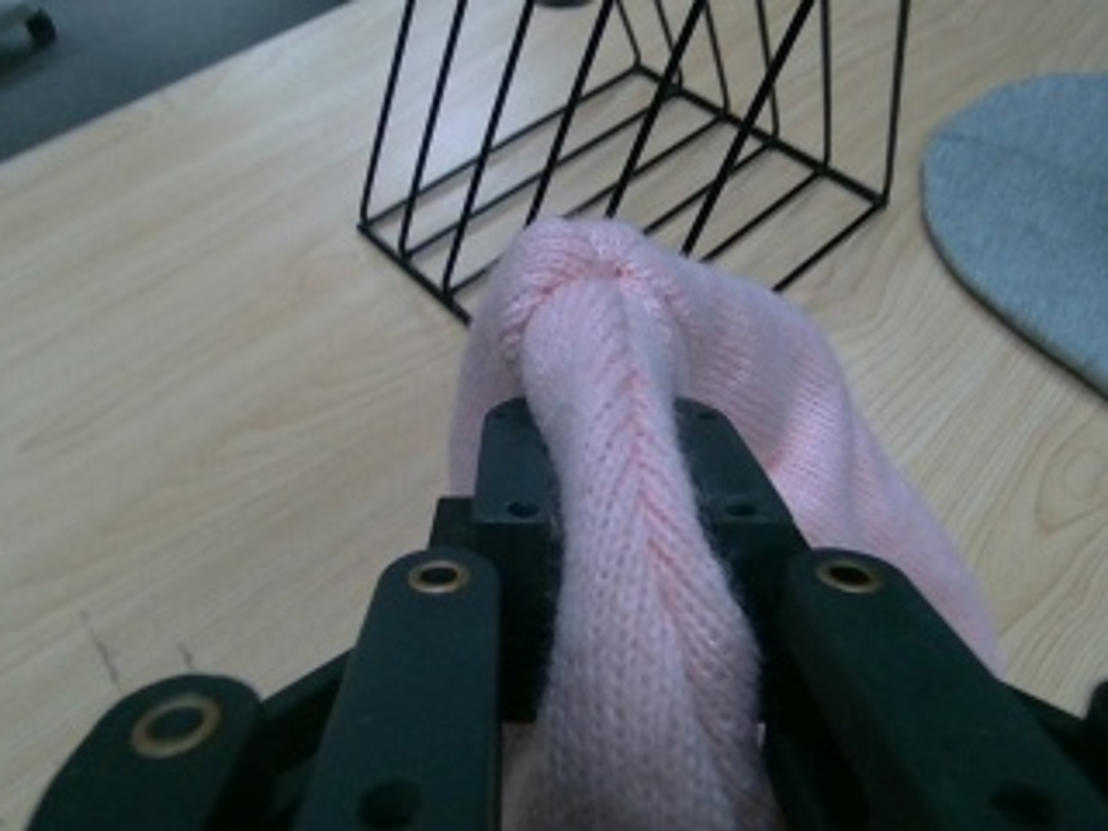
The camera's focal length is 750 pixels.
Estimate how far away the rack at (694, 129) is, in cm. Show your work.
Actual size ≈ 26.0 cm
Opposite edges: (372, 161), (891, 161)
Apparent size = 891 − 372 = 519 px
Distance from the camera = focal length × actual size / apparent size = 750 × 26.0 / 519 = 37.6 cm
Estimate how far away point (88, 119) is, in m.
1.393
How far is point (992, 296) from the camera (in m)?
0.307
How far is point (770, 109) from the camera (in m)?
0.395
